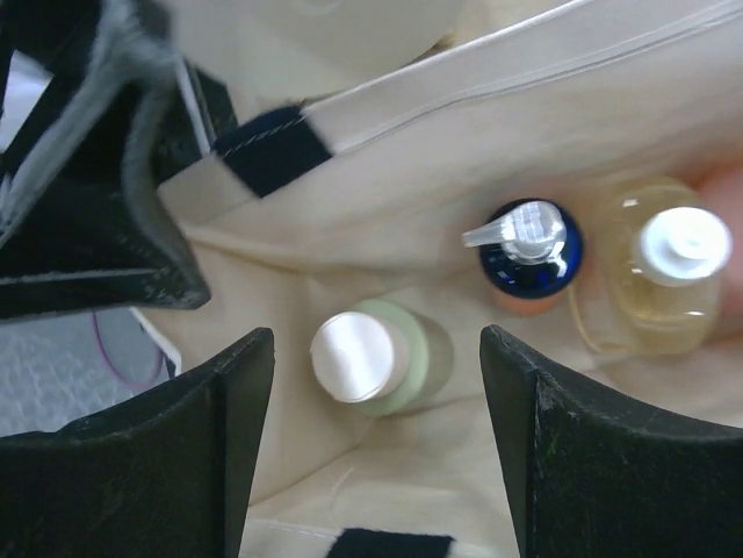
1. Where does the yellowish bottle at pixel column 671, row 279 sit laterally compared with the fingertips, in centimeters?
Compared with the fingertips, the yellowish bottle at pixel column 671, row 279 sits off to the side by 12.0 centimeters to the right.
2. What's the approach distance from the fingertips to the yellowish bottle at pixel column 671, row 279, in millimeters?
Looking down the gripper's axis, the fingertips are behind the yellowish bottle at pixel column 671, row 279 by 35 millimeters.
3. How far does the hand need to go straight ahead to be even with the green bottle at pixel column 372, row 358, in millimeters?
Moving straight along its axis, the tool tip reaches the level of the green bottle at pixel column 372, row 358 after 36 millimeters.
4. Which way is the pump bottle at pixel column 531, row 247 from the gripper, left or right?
From the hand's current position, the pump bottle at pixel column 531, row 247 is to the right.
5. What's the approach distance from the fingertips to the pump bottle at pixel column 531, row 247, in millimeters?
Counting only the direction the gripper points, the pump bottle at pixel column 531, row 247 is ahead of the jaw tips by 59 millimeters.
